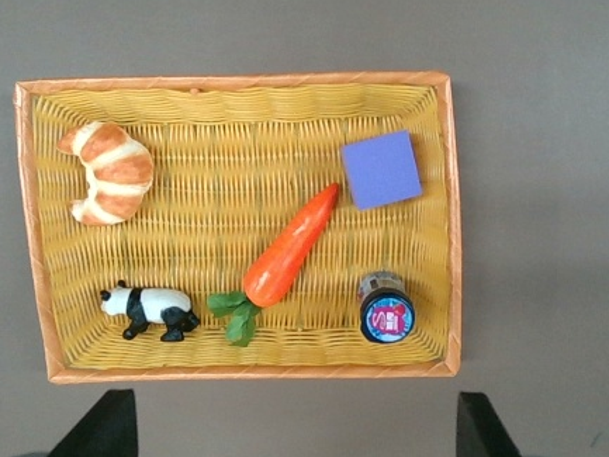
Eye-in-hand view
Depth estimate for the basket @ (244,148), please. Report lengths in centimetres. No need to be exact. 55 cm
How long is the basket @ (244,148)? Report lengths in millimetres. 394 mm
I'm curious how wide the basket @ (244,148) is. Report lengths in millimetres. 275 mm
